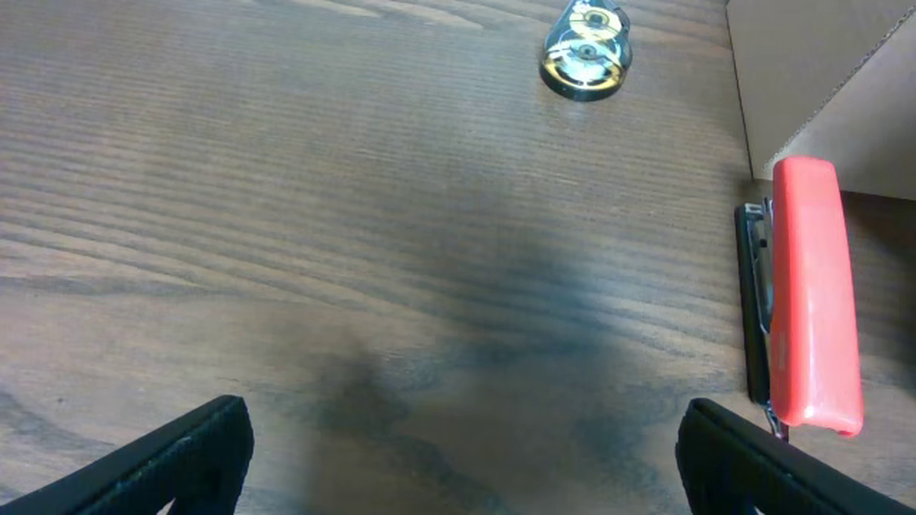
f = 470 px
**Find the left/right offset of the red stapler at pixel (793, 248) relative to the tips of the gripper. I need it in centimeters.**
right: 11.9 centimeters

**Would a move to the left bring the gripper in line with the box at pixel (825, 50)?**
no

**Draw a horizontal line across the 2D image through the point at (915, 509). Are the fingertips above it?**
yes

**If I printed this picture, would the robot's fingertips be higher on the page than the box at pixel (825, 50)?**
no

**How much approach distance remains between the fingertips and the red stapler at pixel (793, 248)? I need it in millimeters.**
approximately 78 millimeters

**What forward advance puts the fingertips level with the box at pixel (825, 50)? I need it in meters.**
approximately 0.130 meters

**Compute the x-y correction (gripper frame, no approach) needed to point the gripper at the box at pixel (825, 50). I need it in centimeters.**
right: 14.5 centimeters and up: 6.6 centimeters

